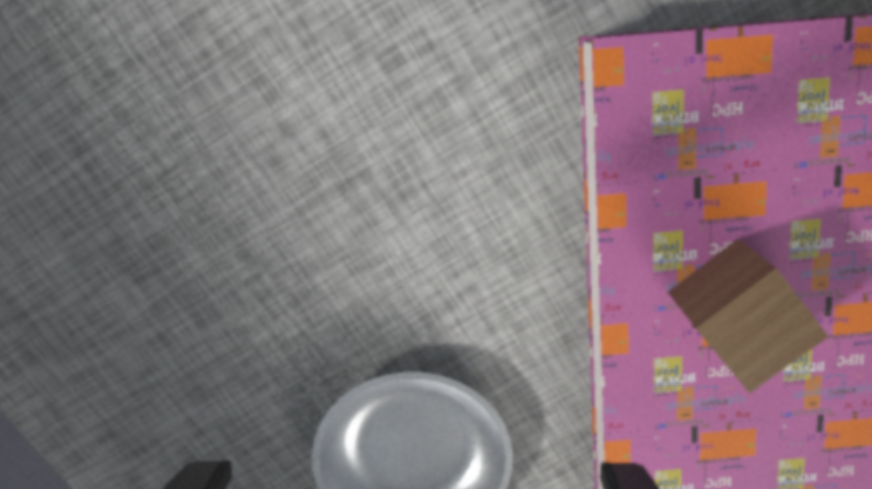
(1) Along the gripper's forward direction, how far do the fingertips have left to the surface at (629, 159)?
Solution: Along the gripper's pointing direction, the surface at (629, 159) lies ahead of the fingertips by 0.110 m.
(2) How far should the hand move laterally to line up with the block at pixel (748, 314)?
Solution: The sideways correction needed to align the end effector with the block at pixel (748, 314) is 0.103 m to the right.
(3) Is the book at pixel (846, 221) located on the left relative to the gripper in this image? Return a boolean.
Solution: false
